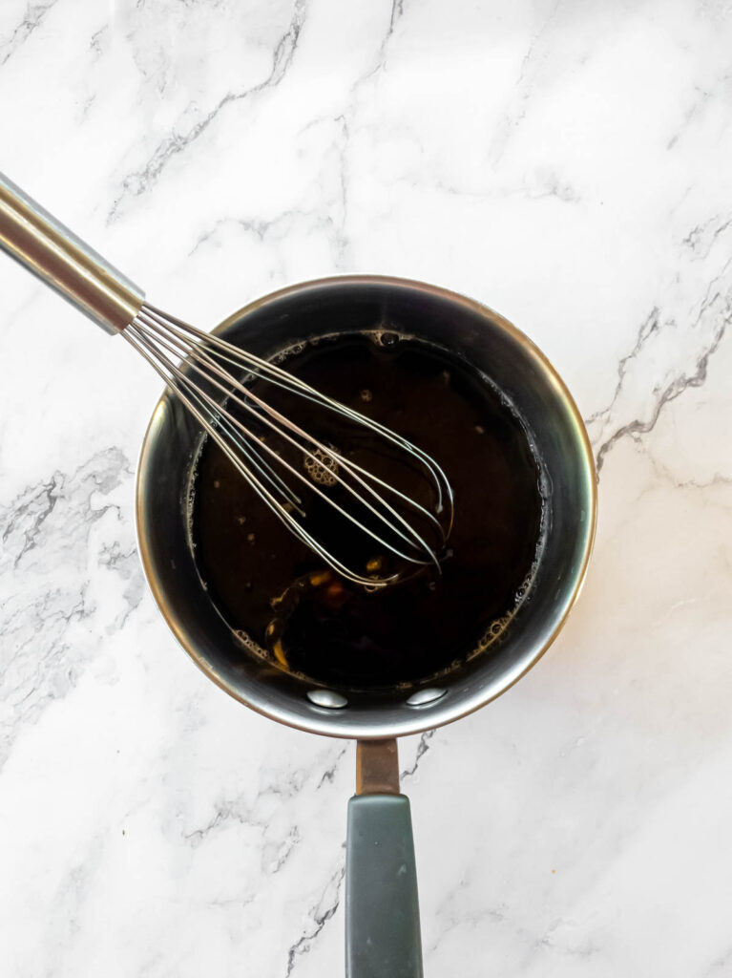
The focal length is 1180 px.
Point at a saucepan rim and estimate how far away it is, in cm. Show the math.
Location: (440, 709)
Endpoints: (307, 729), (459, 294)
Span in the image = √((459 - 307)² + (729 - 294)²) = 461 px
Actual span ≈ 15.7 cm
Distance from the camera = focal length × actual span / span in the image = 1180 × 15.7 / 461 = 40.2 cm
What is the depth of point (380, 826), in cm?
38.8
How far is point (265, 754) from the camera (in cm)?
49.6
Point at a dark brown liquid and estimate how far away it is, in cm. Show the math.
Location: (417, 602)
Endpoints: (244, 654), (493, 391)
Span in the image = √((493 - 244)² + (654 - 391)²) = 362 px
Actual span ≈ 13.9 cm
Distance from the camera = focal length × actual span / span in the image = 1180 × 13.9 / 362 = 45.3 cm
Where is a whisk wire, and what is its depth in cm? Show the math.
Location: (262, 457)
Endpoints: (134, 319), (436, 557)
Span in the image = √((436 - 134)² + (557 - 319)²) = 385 px
Actual span ≈ 14.3 cm
Distance from the camera = focal length × actual span / span in the image = 1180 × 14.3 / 385 = 43.8 cm
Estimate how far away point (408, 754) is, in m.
0.49
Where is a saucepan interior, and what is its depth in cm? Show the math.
Location: (485, 358)
Endpoints: (211, 675), (528, 342)
Span in the image = √((528 - 211)² + (675 - 342)²) = 460 px
Actual span ≈ 16.3 cm
Distance from the camera = focal length × actual span / span in the image = 1180 × 16.3 / 460 = 41.8 cm
